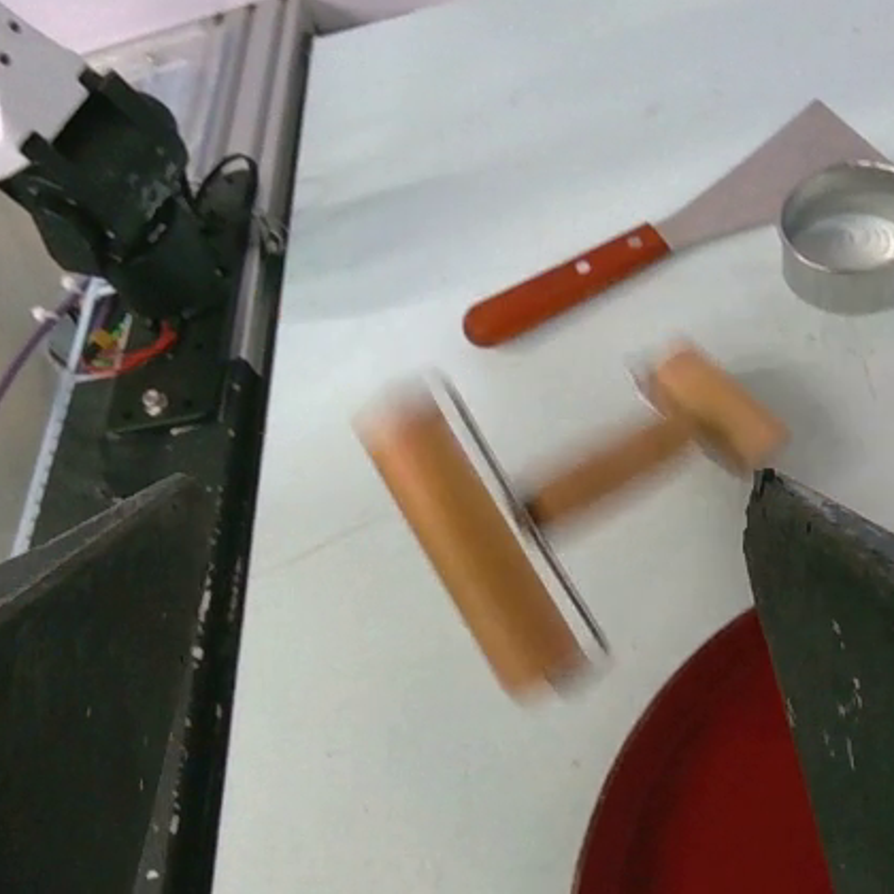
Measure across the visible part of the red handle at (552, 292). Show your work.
True size ~ 11.6 cm
Edges: (465, 335), (662, 240)
Apparent size = sqrt((662 - 465)**2 + (335 - 240)**2) = 219 px
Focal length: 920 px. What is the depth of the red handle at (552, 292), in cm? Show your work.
Distance = focal length * true size / apparent size = 920 * 11.6 / 219 = 48.7 cm
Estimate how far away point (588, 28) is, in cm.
61.8
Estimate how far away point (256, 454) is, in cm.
51.7
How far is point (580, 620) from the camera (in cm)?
39.8
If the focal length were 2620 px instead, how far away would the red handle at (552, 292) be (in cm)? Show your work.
Distance = focal length * true size / apparent size = 2620 * 11.6 / 219 = 138.8 cm
